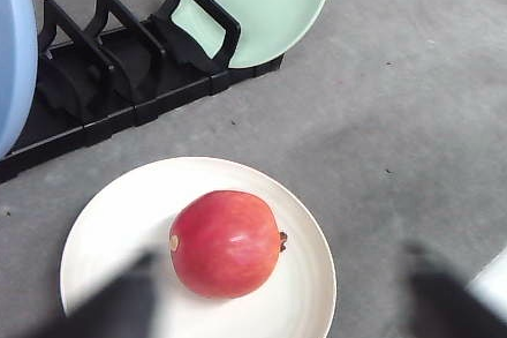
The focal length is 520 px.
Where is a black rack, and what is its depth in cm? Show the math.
Location: (103, 82)
Endpoints: (43, 21), (93, 143)
Size in pixels = sqrt((93 - 43)^2 + (143 - 21)^2) = 132 px
True size: about 12.3 cm
Distance = focal length * true size / size in pixels = 520 * 12.3 / 132 = 48.5 cm
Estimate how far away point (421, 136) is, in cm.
59.5
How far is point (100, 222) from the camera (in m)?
0.398
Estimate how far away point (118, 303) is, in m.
0.094
